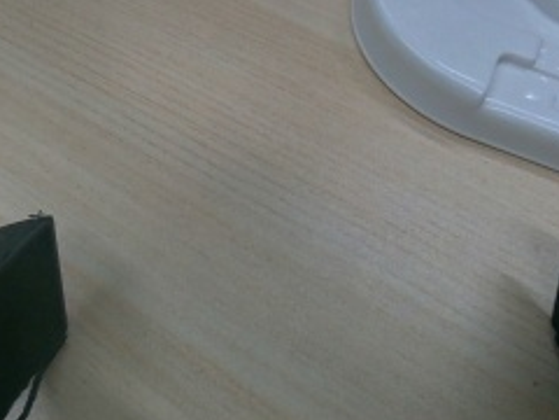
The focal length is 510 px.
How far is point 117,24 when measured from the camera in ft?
0.423

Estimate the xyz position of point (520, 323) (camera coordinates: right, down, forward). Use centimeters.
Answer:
(4.6, 2.2, 9.8)

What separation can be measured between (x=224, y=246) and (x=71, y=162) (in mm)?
40

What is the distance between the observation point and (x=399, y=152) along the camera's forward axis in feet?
0.374

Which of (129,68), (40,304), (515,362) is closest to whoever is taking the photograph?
(40,304)

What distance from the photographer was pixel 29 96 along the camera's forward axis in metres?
0.118

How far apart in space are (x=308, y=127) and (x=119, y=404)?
0.228ft

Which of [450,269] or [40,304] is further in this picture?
[450,269]

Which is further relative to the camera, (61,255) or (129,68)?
(129,68)

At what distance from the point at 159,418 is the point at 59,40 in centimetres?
9.5

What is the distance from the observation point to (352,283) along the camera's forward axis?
101 mm

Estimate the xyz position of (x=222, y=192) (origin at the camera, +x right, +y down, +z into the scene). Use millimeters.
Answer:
(-12, -4, 109)

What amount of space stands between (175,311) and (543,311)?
0.071 m

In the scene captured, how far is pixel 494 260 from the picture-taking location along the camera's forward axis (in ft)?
0.340

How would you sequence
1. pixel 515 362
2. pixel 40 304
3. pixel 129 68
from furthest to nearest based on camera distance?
pixel 129 68 → pixel 515 362 → pixel 40 304

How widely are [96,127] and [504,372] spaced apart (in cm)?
9.9

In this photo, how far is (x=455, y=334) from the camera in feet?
0.318

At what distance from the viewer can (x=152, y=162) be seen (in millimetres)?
111

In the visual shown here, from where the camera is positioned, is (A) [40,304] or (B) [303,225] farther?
(B) [303,225]

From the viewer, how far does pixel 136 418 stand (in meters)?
0.089

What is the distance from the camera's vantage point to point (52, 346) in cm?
8.0

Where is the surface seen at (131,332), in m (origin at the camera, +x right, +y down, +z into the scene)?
(-0.028, 0.023, 0.095)

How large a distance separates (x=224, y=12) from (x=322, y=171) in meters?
0.053
